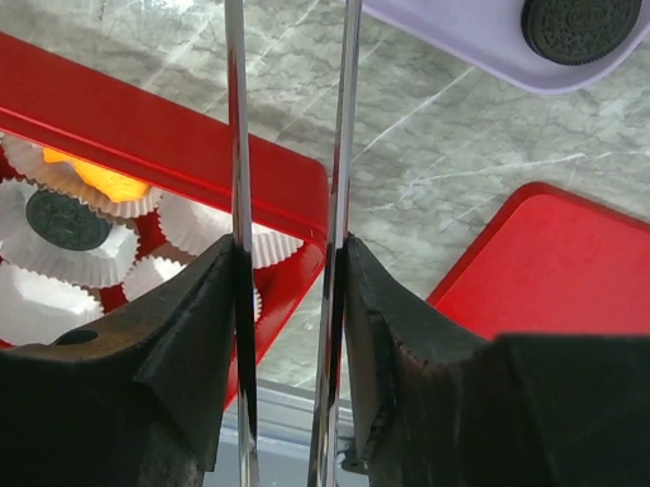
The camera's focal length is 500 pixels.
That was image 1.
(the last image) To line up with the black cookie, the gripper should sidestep right.
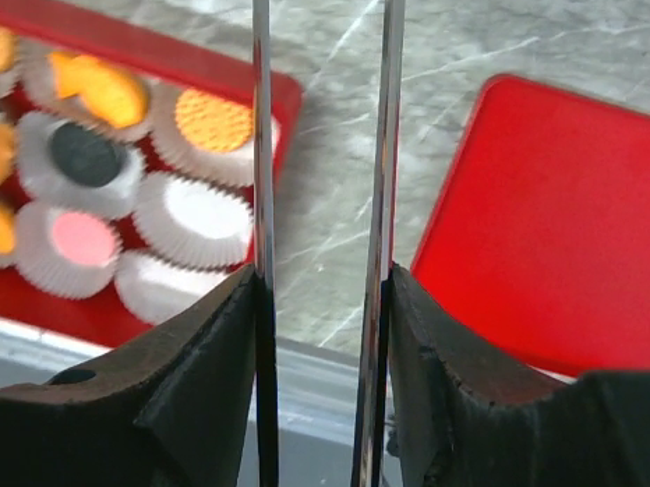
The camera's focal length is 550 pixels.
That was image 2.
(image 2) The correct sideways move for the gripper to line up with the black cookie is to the left.
